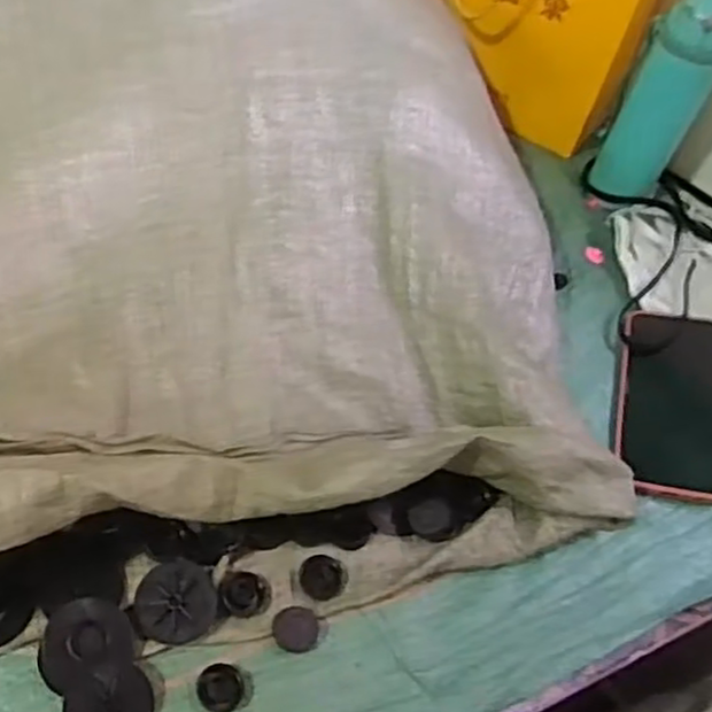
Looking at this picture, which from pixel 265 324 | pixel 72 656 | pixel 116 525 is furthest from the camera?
pixel 265 324

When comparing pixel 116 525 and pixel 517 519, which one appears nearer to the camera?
pixel 116 525

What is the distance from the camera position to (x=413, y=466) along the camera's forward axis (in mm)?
477

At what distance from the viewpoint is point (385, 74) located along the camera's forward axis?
1.926 ft

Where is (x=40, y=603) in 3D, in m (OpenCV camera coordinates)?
(-0.199, 0.156, 0.468)

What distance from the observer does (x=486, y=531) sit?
0.527 m

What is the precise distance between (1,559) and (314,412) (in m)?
0.224

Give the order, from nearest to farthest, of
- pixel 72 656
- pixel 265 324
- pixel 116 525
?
pixel 72 656, pixel 116 525, pixel 265 324

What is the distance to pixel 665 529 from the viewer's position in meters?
0.577

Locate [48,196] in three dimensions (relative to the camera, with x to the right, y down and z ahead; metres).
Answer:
(-0.209, -0.105, 0.528)

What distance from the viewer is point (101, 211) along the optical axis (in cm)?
53.7

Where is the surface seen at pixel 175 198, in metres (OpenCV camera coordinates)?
(-0.127, -0.105, 0.546)

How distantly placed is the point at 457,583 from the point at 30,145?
411 mm

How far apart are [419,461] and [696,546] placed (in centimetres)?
22.7

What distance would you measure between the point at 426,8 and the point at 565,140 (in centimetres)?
22.4

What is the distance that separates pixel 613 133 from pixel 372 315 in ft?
1.049

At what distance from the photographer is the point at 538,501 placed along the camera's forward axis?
20.65 inches

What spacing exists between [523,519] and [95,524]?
0.914ft

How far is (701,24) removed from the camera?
648mm

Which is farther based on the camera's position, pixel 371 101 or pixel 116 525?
pixel 371 101

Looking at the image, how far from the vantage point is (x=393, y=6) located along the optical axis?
2.005 ft

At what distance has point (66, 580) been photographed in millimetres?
474

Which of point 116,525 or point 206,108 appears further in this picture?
point 206,108
